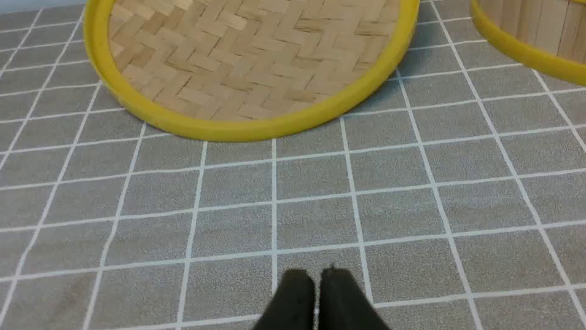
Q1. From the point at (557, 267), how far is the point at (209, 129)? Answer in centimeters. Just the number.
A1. 22.9

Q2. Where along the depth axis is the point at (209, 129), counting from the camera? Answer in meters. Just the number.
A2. 0.380

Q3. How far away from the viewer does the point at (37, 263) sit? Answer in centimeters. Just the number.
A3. 31.8

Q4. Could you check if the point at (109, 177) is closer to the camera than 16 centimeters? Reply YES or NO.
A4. NO.

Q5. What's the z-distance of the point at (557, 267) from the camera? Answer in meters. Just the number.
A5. 0.275

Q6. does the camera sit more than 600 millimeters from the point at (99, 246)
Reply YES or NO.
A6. NO.

